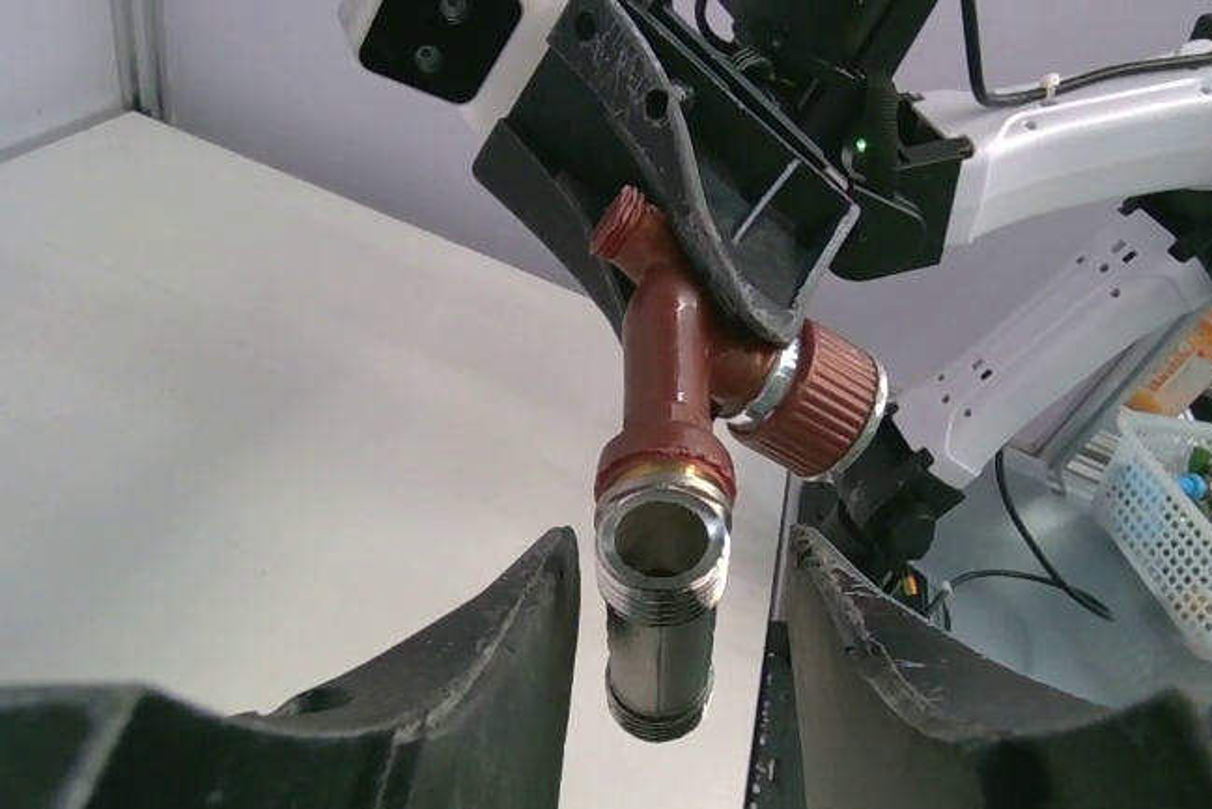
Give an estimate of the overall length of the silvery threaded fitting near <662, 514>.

1.9 inches.

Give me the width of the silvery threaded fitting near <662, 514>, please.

0.7 inches.

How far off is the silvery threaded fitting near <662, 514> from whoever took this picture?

5.3 inches.

